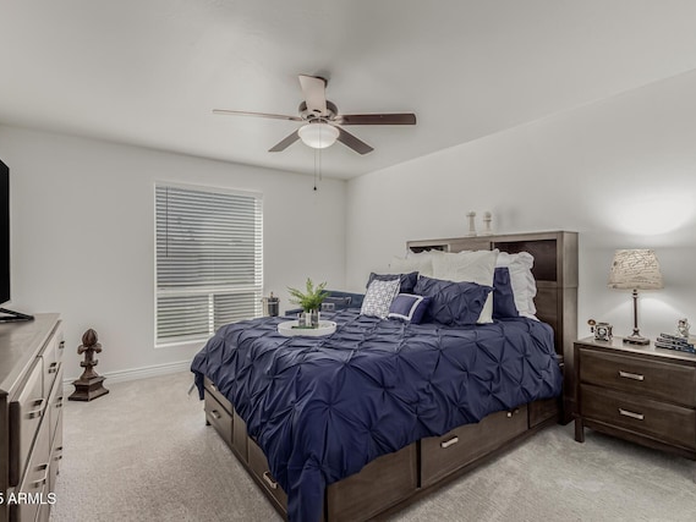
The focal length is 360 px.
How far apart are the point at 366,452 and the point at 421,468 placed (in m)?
0.49

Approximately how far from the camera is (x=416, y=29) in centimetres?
197

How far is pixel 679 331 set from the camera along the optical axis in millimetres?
2306

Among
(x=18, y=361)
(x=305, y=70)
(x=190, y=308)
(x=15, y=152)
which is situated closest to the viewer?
(x=18, y=361)

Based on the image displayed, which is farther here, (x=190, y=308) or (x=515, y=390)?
(x=190, y=308)

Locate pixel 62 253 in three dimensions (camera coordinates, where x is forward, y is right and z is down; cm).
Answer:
(369, -280, -7)

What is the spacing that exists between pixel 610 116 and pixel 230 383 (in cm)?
338

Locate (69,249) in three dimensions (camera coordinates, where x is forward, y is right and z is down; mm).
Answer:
(3712, -2764, -108)

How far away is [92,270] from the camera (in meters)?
3.82

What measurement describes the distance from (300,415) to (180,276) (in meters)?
3.36

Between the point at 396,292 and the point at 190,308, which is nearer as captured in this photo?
the point at 396,292

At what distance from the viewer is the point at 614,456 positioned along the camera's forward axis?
2318 mm

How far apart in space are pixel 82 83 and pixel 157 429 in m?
2.58

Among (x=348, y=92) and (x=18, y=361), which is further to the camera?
(x=348, y=92)

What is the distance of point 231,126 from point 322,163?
1.46 m

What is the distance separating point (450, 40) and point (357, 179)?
342cm

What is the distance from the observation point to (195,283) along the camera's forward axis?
4.45 metres

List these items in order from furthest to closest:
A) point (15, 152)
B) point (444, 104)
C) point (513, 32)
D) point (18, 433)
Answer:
point (15, 152) → point (444, 104) → point (513, 32) → point (18, 433)

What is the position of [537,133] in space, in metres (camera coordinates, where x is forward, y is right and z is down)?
(3.23, 1.72, -1.15)

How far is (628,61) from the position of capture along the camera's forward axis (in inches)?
88.4

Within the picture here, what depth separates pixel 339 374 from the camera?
1672 mm

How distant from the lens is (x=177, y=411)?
124 inches

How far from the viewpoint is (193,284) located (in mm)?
4438
